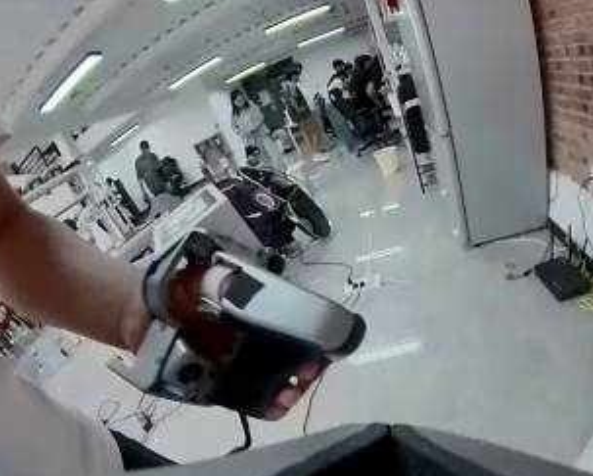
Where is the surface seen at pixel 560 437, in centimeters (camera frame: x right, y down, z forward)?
(77.3, 62.0, 53.9)

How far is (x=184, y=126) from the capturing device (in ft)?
19.803

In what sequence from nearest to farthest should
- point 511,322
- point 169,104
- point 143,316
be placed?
point 143,316
point 511,322
point 169,104

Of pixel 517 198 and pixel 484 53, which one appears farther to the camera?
pixel 517 198

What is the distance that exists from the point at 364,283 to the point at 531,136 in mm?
1225

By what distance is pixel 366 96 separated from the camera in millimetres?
4327

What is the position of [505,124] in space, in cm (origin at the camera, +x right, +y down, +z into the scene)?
(96.2, -58.8, 115.4)

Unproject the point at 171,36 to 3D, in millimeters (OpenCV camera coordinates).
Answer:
(-2014, -2978, 4146)

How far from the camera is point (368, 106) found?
4353mm

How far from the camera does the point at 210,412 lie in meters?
1.410

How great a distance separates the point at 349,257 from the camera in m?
2.039

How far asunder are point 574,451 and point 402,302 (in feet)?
3.357

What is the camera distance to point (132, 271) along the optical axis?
23.0 cm

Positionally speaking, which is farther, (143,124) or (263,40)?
(143,124)

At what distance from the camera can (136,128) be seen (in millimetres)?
6184

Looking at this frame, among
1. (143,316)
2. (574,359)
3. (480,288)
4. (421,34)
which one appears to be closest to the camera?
(143,316)

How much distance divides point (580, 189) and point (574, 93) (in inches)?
17.78

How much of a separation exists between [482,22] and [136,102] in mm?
6664

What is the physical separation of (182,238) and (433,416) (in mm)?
1052

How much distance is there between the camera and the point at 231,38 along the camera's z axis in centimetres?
507.8

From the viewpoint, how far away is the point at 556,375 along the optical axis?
2.295 ft

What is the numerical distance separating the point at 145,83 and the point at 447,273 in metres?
6.103

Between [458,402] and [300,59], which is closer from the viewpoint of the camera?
[458,402]
